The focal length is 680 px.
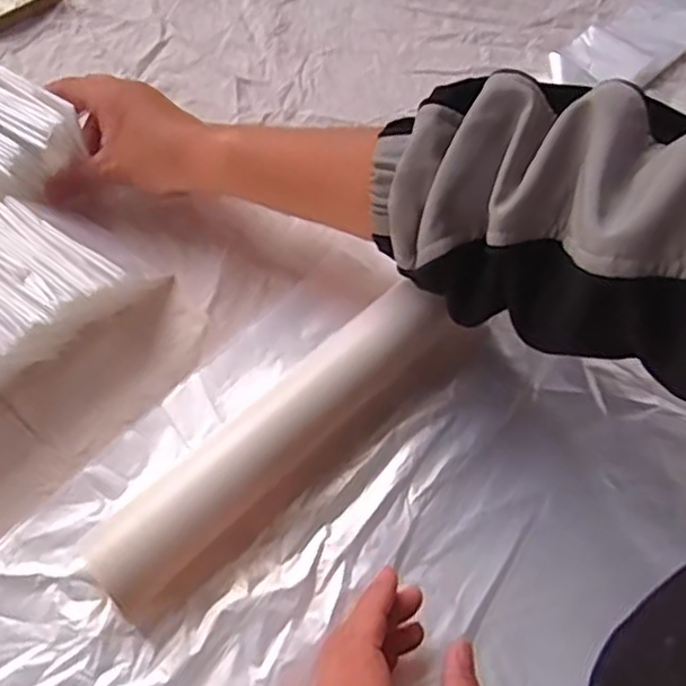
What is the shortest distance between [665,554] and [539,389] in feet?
0.335

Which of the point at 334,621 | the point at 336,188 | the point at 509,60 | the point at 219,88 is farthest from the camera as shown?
the point at 509,60

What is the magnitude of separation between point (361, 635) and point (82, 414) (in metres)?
0.190

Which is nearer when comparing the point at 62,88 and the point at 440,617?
the point at 440,617

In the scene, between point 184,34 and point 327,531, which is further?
point 184,34

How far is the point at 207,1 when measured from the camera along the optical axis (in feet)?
1.791

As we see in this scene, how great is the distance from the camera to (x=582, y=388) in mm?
415

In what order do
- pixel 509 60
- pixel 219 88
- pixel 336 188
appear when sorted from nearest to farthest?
pixel 336 188 → pixel 219 88 → pixel 509 60

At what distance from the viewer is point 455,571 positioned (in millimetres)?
365

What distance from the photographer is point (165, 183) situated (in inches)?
16.06

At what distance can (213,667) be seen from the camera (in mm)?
325

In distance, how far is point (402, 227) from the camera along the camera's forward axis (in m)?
0.330

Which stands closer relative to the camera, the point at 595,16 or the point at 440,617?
the point at 440,617

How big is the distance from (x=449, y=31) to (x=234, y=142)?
287mm

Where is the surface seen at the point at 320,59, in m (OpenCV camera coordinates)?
(-0.018, -0.232, 0.533)

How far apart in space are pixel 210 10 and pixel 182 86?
9.5 centimetres

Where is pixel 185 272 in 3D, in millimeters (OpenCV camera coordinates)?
(-100, -46, 426)

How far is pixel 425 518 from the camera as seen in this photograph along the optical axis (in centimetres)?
37.2

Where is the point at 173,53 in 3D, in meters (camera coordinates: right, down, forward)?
(-0.135, -0.230, 0.512)

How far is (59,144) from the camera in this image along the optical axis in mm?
401

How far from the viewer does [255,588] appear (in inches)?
13.44

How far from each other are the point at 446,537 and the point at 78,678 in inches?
7.25

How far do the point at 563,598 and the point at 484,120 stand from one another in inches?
9.54
